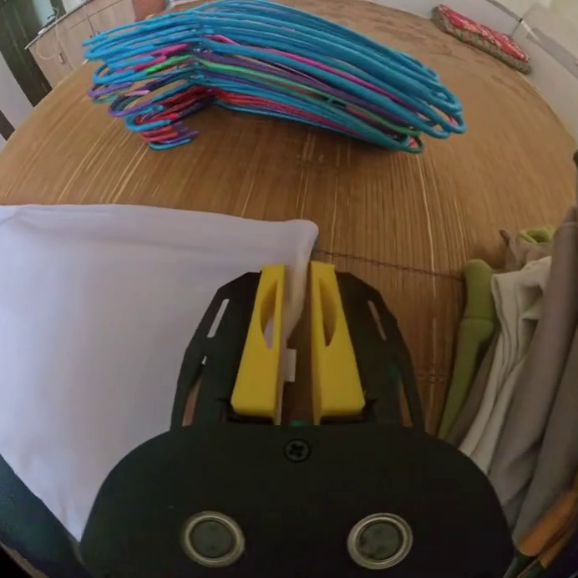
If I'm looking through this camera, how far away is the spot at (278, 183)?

234 mm

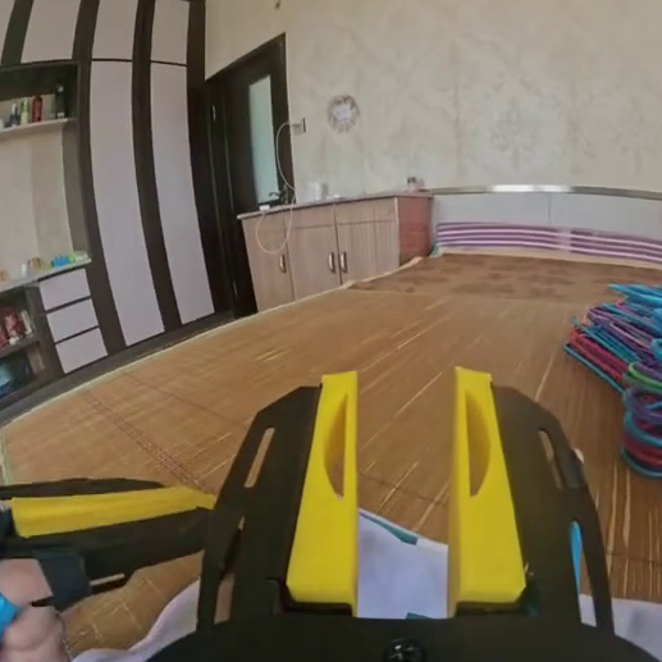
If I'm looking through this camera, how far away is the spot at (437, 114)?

1833 mm

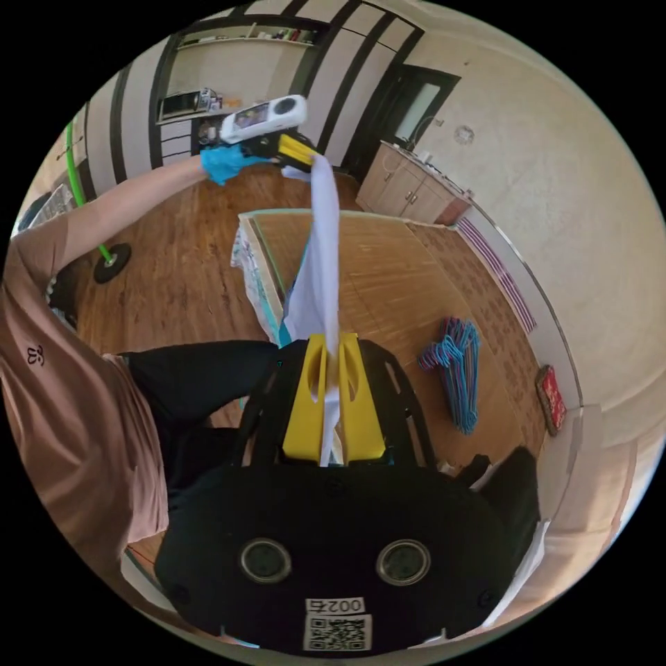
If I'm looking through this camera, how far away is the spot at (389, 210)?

1967 mm

